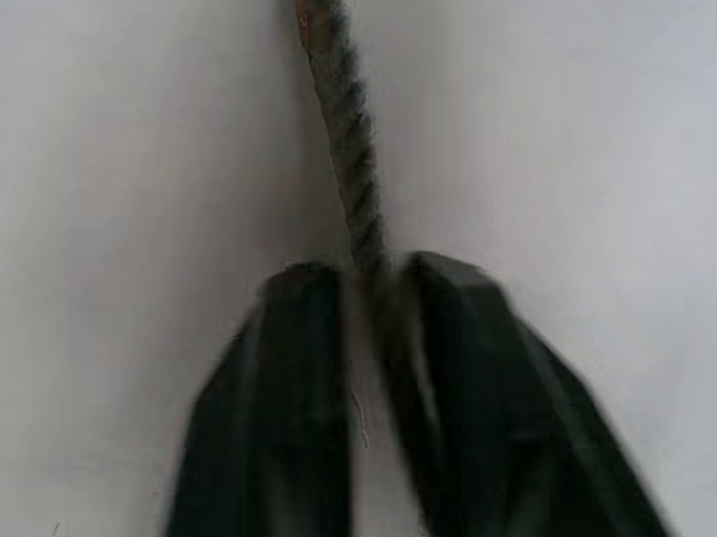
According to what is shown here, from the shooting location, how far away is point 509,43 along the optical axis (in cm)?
9.2

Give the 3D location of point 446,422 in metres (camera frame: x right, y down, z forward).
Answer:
(0.012, 0.021, 0.076)

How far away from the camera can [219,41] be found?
0.087 m

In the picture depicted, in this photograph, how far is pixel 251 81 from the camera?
0.088m

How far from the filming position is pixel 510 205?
0.309 feet

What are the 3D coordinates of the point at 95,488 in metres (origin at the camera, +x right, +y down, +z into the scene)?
(-0.045, 0.038, 0.091)

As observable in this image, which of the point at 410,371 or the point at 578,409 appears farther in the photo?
the point at 410,371

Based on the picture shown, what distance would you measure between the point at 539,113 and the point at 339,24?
38 mm

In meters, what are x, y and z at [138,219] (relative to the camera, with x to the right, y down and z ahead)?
(-0.038, -0.008, 0.090)

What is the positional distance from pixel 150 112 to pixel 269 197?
2.5 centimetres

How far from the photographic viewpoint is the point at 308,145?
0.292ft

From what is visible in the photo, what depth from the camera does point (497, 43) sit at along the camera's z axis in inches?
3.59

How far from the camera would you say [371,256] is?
0.091m

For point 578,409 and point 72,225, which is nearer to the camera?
point 578,409

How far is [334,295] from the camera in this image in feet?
0.289

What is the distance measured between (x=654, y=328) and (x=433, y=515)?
5.2 cm

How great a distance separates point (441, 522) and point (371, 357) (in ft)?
0.096

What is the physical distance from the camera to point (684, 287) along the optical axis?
0.099 meters

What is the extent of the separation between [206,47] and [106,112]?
20 mm

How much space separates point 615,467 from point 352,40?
7.1 cm
